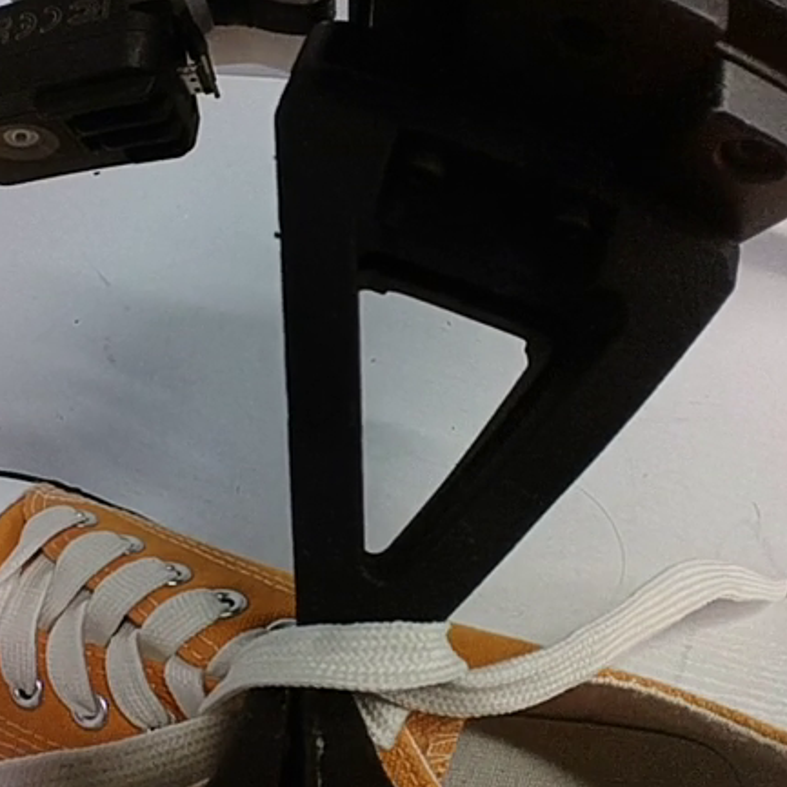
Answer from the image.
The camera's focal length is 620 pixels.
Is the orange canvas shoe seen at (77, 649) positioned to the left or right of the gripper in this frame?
Left
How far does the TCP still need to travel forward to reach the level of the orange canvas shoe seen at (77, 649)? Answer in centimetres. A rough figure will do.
1 centimetre
